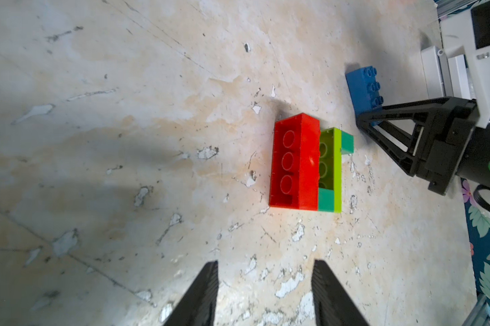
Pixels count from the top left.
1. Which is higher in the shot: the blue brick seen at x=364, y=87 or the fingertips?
In the shot, the blue brick seen at x=364, y=87 appears higher than the fingertips.
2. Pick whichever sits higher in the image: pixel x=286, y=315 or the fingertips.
In the image, the fingertips appear higher than pixel x=286, y=315.
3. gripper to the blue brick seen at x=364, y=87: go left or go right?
I'd say right.
